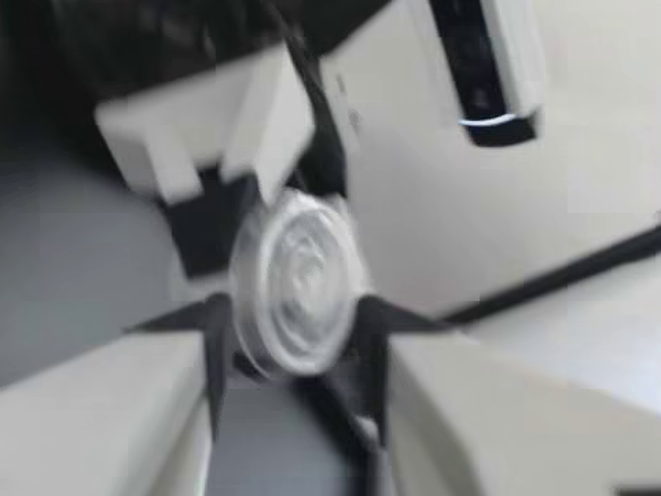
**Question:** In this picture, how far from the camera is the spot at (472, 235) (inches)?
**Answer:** Estimated at 30.6 in.

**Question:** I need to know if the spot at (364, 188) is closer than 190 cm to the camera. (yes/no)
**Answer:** yes

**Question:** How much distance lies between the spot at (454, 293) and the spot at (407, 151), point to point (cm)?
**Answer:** That's roughly 13.3 cm.

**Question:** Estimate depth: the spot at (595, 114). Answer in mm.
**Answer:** 733 mm, roughly.

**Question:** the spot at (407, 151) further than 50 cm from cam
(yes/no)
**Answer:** yes

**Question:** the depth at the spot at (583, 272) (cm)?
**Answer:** Around 73.4 cm.

